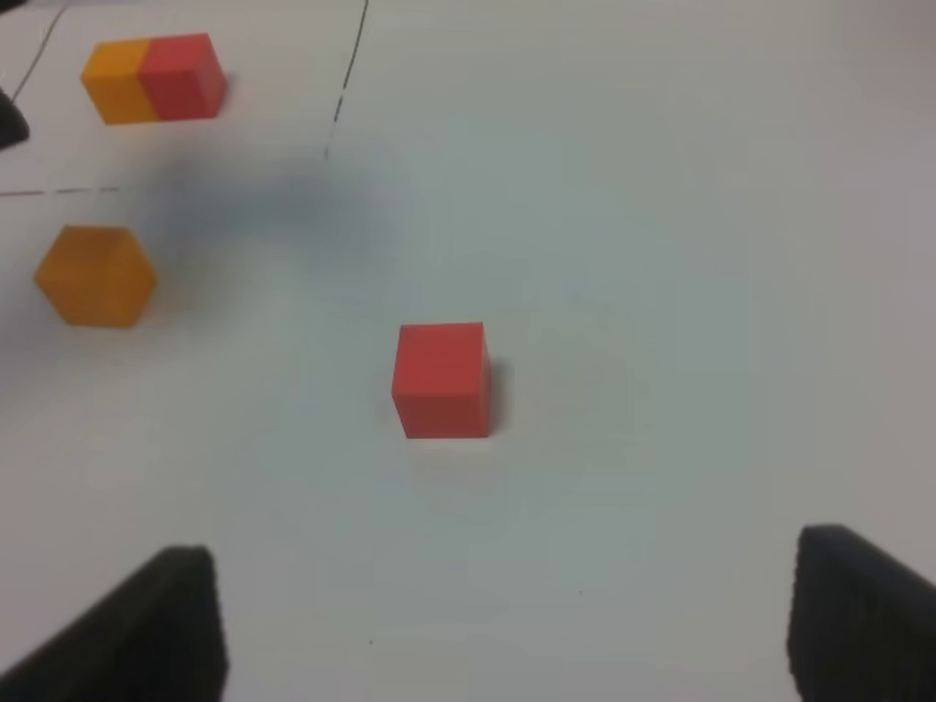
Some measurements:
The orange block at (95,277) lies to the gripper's left.
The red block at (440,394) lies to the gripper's left.
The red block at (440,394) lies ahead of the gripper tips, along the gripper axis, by 25.7 cm.
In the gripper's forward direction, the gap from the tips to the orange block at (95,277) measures 34.9 cm.
